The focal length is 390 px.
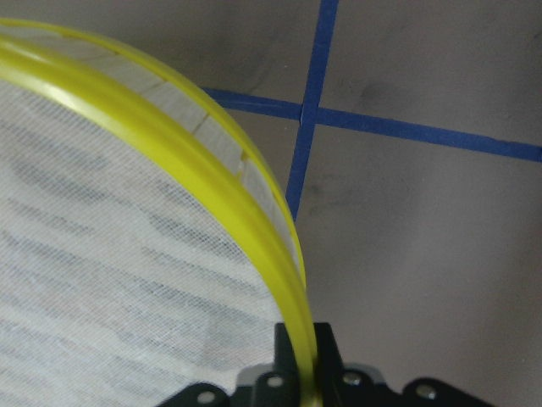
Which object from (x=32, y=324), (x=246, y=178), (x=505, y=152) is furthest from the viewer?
(x=505, y=152)

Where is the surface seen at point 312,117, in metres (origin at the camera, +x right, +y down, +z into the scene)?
(0.023, -0.052, 0.243)

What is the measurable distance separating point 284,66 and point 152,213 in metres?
0.123

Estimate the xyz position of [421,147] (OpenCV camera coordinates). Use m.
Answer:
(0.092, -0.034, 0.249)

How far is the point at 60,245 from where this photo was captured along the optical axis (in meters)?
0.177

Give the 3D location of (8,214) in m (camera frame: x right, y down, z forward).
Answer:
(-0.115, 0.006, 0.167)

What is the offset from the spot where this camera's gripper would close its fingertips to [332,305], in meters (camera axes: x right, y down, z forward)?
(0.030, 0.016, 0.124)

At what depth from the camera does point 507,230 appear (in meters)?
0.267

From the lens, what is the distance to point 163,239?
170mm

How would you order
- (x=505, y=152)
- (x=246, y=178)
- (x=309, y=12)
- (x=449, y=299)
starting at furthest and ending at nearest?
(x=449, y=299), (x=505, y=152), (x=309, y=12), (x=246, y=178)

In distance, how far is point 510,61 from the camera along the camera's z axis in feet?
0.767

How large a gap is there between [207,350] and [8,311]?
96mm

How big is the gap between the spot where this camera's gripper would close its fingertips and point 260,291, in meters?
0.029

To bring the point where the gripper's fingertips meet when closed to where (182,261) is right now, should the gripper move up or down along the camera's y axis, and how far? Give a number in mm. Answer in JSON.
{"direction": "up", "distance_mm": 33}

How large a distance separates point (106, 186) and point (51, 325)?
0.083 metres

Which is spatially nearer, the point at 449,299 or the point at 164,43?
the point at 164,43

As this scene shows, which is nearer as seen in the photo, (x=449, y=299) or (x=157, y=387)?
(x=157, y=387)

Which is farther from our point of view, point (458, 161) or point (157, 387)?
point (458, 161)

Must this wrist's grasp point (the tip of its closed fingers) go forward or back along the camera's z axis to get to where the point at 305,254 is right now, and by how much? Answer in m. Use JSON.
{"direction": "forward", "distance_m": 0.112}

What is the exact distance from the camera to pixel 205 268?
0.174 m

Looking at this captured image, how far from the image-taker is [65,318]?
19.0 cm

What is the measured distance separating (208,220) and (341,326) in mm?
171

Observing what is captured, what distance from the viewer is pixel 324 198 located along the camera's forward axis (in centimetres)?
25.9

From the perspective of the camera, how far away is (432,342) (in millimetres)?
294

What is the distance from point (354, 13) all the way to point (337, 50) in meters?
0.022

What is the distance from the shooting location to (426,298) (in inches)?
11.13

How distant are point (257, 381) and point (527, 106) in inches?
9.22
